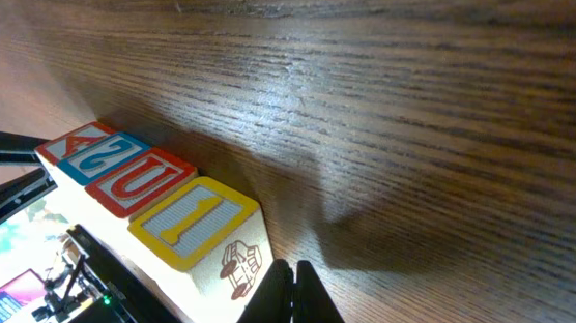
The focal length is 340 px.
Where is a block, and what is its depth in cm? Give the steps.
Location: (149, 176)
Edge pixels: (104, 205), (178, 159)
Size in the image = √((178 - 104)² + (205 - 159)²) = 87 px
Actual size ≈ 2.9 cm
Depth = focal length · actual size / size in the image = 340 · 2.9 / 87 = 11.3 cm
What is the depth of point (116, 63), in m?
0.120
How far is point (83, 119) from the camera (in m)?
0.189
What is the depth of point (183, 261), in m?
0.085
